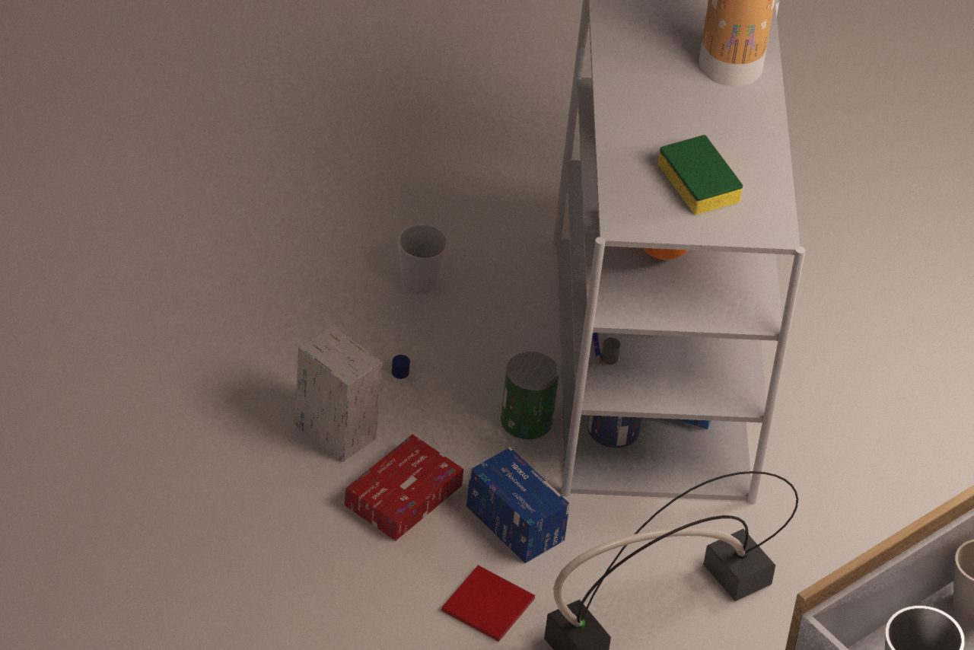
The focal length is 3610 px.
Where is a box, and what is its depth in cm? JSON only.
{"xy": [517, 505], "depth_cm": 489.7}
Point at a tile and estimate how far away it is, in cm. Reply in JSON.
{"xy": [488, 603], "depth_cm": 486.4}
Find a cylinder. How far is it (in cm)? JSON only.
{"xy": [400, 367], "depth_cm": 513.6}
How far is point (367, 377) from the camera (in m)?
4.947
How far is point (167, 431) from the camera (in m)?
5.047
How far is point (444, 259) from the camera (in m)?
5.245
